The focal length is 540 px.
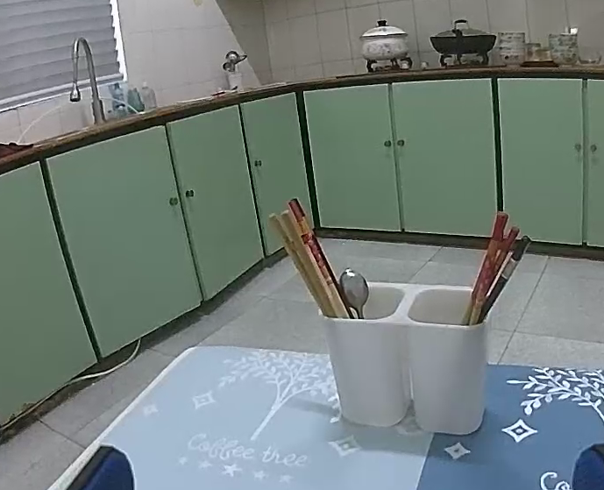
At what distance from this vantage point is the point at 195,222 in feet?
6.565

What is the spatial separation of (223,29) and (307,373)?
2.638 m

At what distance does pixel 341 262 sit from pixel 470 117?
83.8 centimetres

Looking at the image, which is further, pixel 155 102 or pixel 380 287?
pixel 155 102

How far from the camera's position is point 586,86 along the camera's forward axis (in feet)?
5.862

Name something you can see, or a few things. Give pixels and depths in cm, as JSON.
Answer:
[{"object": "metal spoon", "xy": [354, 291], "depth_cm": 51.9}]

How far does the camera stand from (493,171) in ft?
7.000

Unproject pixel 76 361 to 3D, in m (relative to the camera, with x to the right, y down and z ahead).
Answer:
(-0.743, 0.361, 1.620)

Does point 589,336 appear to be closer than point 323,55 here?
Yes

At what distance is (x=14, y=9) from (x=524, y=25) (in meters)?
2.288

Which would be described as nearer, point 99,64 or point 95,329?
point 95,329

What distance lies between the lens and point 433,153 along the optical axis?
7.412 ft

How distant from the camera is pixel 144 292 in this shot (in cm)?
182.5

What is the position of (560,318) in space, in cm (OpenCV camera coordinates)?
(84.2, 22.9, 160.1)

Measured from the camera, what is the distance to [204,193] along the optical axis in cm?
203.7

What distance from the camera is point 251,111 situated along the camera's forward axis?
2257 mm

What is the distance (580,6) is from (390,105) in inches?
41.90

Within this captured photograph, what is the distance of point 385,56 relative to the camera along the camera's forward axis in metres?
2.430
